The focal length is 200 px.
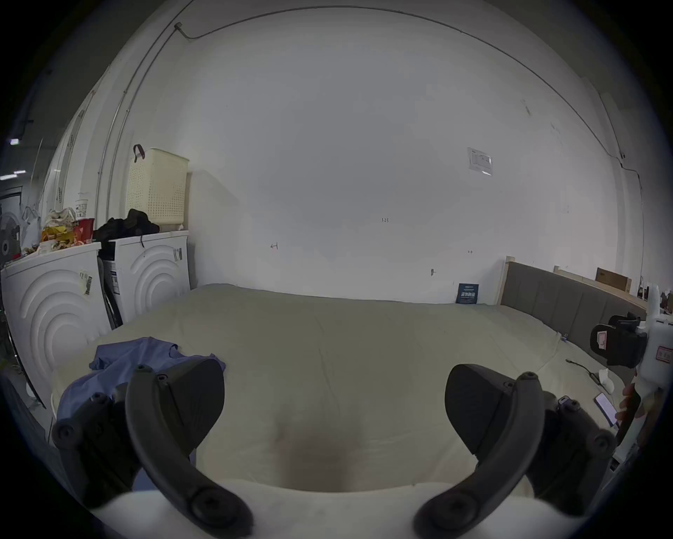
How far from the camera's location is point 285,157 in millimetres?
1044

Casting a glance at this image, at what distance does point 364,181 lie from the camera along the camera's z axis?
3.478 feet

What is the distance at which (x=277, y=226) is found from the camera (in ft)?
3.699

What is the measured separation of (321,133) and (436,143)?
0.715m

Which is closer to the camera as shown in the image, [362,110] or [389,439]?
[389,439]

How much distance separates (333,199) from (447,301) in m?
0.970

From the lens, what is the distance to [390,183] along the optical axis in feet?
3.462

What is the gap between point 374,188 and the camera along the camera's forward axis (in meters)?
1.066

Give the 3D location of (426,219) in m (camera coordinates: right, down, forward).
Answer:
(0.532, -0.304, 1.087)

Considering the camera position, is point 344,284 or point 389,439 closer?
point 389,439

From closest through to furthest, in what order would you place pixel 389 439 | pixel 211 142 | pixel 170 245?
pixel 389 439 < pixel 170 245 < pixel 211 142

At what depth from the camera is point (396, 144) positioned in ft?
3.292

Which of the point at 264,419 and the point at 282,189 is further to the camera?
the point at 282,189

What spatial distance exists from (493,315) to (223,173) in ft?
6.113

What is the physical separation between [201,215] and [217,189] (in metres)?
0.221

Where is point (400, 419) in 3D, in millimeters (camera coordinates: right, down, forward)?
(137, 324, 340)

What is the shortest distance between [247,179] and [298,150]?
1.181 feet

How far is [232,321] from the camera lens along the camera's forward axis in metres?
0.703

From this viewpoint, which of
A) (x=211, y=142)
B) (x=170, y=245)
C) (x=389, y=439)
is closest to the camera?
(x=389, y=439)

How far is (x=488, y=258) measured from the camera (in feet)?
3.631

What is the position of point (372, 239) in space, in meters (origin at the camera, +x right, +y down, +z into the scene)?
(0.206, -0.176, 1.122)

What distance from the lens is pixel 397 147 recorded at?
1.008m

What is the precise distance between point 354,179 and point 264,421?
114.5 cm
